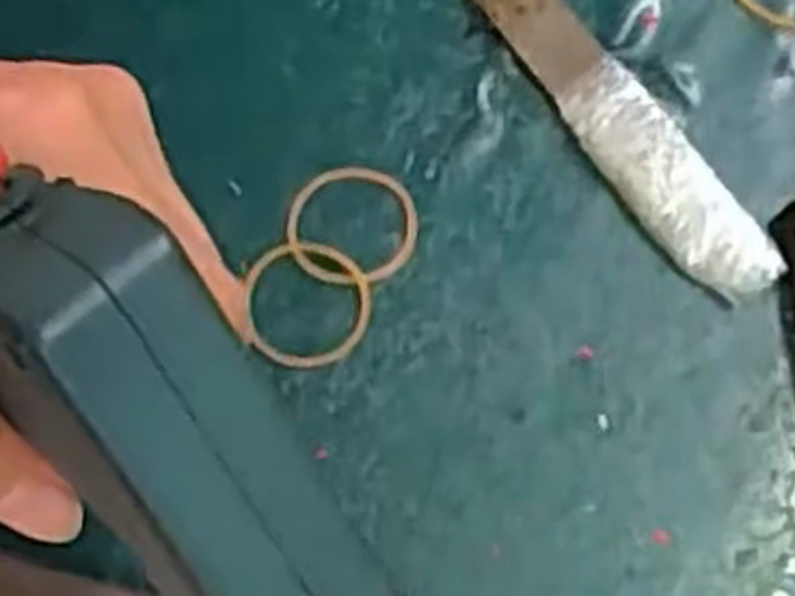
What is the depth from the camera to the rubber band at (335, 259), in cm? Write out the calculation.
Edge pixels: (284, 227), (419, 227)
Real size across the line of sight ≈ 3.4 cm
Size in pixels = 419 - 284 = 135 px
Focal length ≈ 1430 px
Depth = focal length · real size / size in pixels = 1430 · 3.4 / 135 = 36.0 cm
